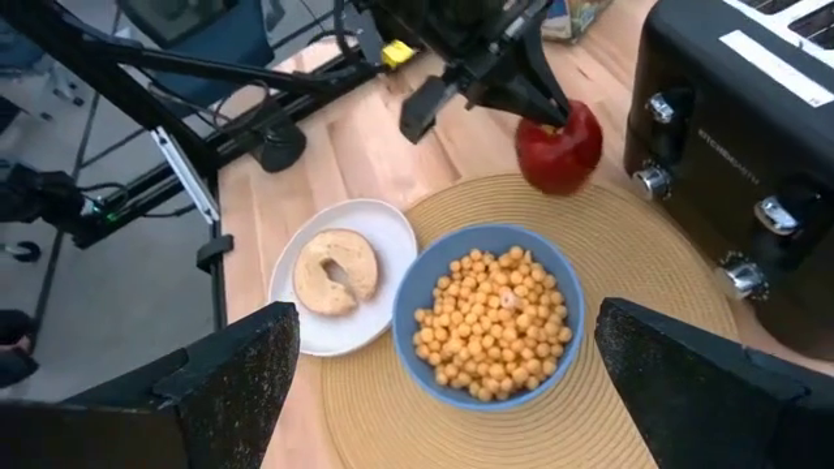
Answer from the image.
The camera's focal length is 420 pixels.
how far is the bowl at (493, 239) off the gripper centerline, left or right? Measure in millimetres. Use a full sentence.

Lining my fingers up with the bowl takes a sideways move of 60 millimetres right.

Is the bowl beyond where the jaws end up after a 500 millimetres advance along their pointing direction?

no

In gripper-forward terms, how far away is the red apple from the tips? Measure in millimetres. Use a full sentence.

Looking down the gripper's axis, the fingertips are behind the red apple by 248 millimetres.

Do I correct left or right to get aligned with the red apple? Tell me briefly.

The red apple is positioned to the gripper's right.

Should the gripper go up or down in the onboard camera view so it's aimed squarely at the plate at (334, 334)? Use a full sentence.

In image space, the end effector points at the plate after moving down.

Identify whether the plate is left or right of the gripper in the image. Use a full sentence.

To center on the plate, the arm must translate left.

What is the projected distance from the fingertips to the plate along the approach direction? Measure in millimetres. Use a full sentence.

Projected onto the approach axis, the distance from the fingertips to the plate comes to 284 millimetres.

